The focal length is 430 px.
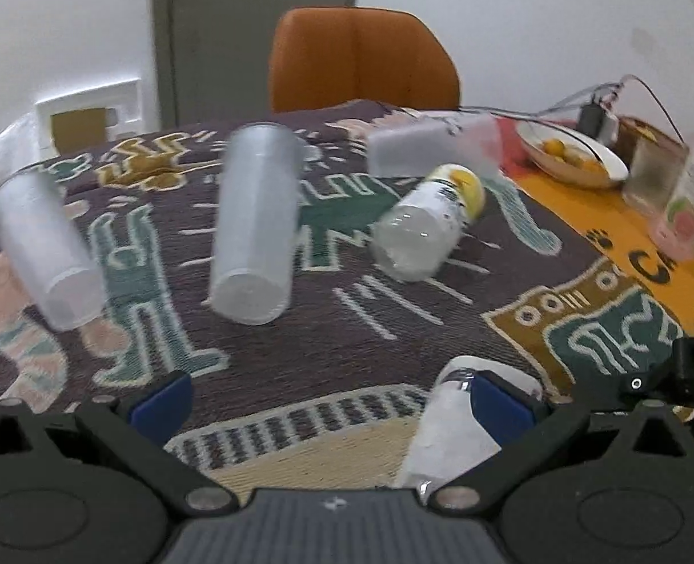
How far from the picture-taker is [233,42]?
4.984 feet

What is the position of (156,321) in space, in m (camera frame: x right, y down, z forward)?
(-0.143, 0.030, 0.297)

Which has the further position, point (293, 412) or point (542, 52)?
point (542, 52)

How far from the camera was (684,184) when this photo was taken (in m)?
0.414

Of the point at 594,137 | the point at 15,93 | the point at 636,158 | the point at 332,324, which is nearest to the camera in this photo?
the point at 332,324

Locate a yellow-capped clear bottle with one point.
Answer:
[425,228]

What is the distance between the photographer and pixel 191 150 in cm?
50.1

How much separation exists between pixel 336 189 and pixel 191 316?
0.226 metres

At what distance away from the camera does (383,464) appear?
236 millimetres

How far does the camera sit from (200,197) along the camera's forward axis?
1.386ft

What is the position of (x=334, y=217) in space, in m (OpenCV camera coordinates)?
(-0.012, -0.063, 0.415)

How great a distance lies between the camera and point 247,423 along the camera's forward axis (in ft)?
0.810

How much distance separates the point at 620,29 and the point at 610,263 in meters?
0.718

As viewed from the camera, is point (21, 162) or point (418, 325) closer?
point (418, 325)

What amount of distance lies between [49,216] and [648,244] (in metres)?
0.682

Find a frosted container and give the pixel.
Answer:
(430, 148)

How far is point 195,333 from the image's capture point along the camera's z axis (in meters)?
0.294

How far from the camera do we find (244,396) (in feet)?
0.854

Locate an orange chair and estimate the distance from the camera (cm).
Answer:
(362, 56), 87.8 cm

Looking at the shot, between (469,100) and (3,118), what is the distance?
1.787 metres

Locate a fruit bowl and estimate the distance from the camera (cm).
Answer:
(573, 153), 59.1 cm
